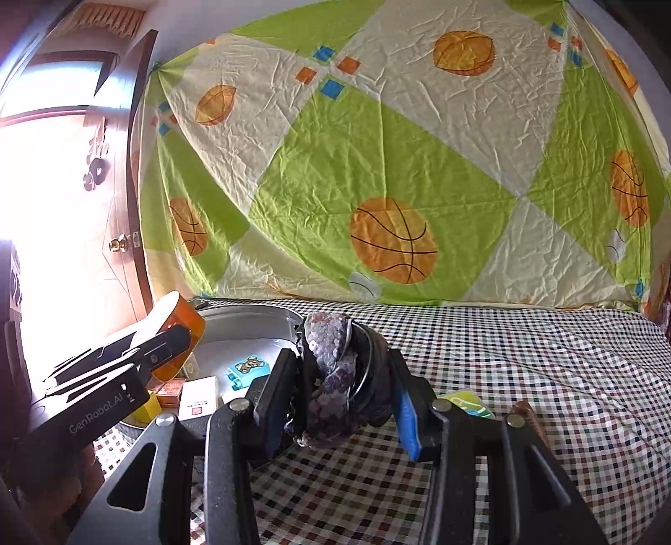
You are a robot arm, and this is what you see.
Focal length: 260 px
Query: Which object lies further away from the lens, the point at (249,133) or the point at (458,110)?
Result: The point at (249,133), I'd say.
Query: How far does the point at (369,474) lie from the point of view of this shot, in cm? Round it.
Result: Close to 16 cm.
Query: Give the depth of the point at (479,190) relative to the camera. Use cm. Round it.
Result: About 36 cm from the camera.
